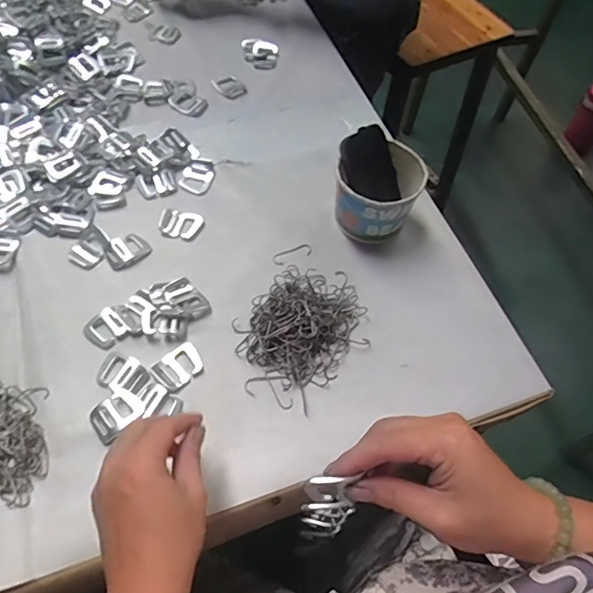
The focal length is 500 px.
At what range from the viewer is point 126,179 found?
58.8cm

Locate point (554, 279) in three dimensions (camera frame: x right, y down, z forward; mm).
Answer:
(815, -52, 1592)

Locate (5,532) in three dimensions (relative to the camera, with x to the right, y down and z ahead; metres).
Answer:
(-0.230, 0.186, 0.398)

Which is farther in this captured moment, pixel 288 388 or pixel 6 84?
pixel 6 84

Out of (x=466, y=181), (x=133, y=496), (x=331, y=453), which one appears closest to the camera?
(x=133, y=496)

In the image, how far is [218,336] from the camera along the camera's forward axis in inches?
19.49

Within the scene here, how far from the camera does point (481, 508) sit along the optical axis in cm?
28.7

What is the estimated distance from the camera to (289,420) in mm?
458

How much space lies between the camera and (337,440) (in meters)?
0.449

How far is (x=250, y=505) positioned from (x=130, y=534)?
0.463ft

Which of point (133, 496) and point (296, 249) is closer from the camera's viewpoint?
point (133, 496)

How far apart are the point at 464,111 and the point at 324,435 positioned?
3.683 ft

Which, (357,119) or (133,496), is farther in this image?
(357,119)

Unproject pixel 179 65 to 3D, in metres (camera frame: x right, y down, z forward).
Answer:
(-0.163, -0.323, 0.705)

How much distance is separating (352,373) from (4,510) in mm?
315

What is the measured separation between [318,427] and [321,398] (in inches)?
1.10

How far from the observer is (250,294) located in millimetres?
513

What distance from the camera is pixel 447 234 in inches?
22.67

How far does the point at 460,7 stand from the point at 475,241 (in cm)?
84.7

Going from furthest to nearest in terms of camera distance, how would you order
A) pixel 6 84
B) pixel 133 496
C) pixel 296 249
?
pixel 6 84 > pixel 296 249 > pixel 133 496

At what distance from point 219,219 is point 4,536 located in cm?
35.8

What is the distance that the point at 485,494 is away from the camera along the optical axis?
0.286 m

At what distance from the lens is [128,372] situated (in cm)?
47.0
